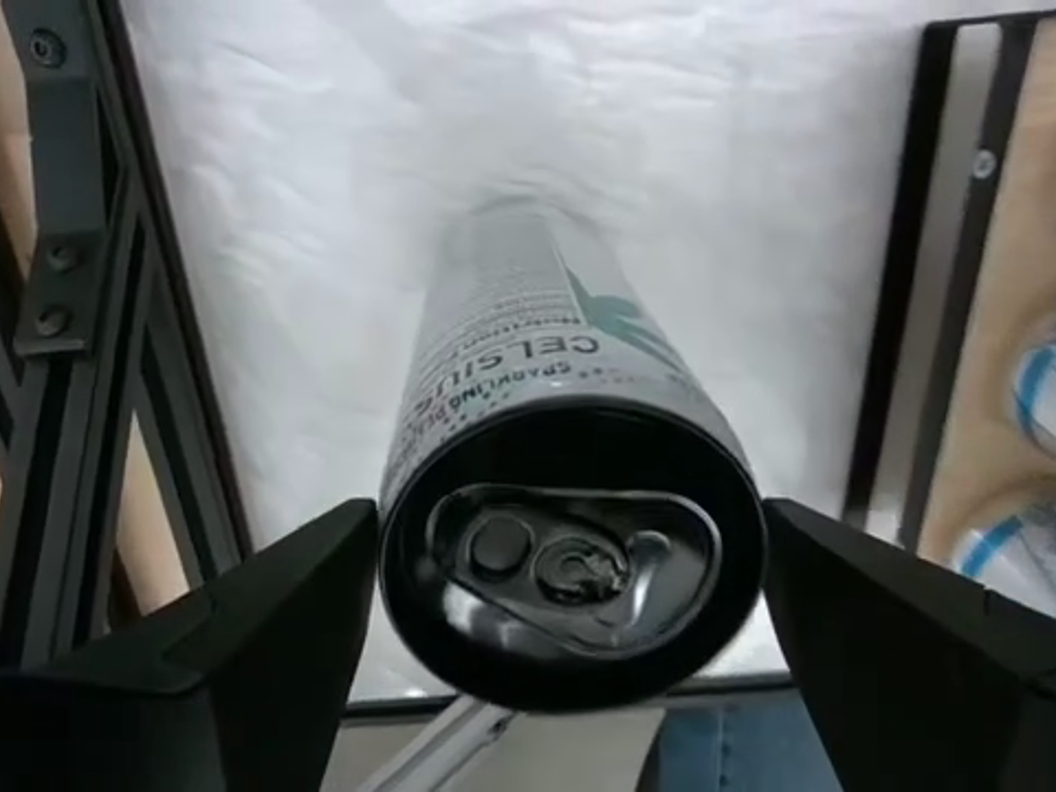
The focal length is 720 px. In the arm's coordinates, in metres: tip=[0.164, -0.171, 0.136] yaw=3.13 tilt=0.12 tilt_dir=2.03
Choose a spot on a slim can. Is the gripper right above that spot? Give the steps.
Slim can: at (570, 551)
Where the gripper would land: (562, 527)
Error right in the picture ≈ 0.000 m
Error up in the picture ≈ 0.003 m
Picture right, in the arm's axes = (cos(yaw), sin(yaw)) = (cos(3.13), sin(3.13)) = (-1.000, 0.012)
Picture up, in the arm's axes = (-sin(yaw), cos(yaw)) = (-0.012, -1.000)
Move = error right * picture right + error up * picture up = 0.000 * (-1.000, 0.012) + 0.003 * (-0.012, -1.000) = (0.000, -0.003) m
Goal = tip + move = (0.164, -0.171) + (0.000, -0.003) = (0.164, -0.174) m
Distance to move = sqrt(0.000^2 + (-0.003)^2) = 0.003 m
Lined up (within 0.02 m)? 0.003 < 0.02, so yes
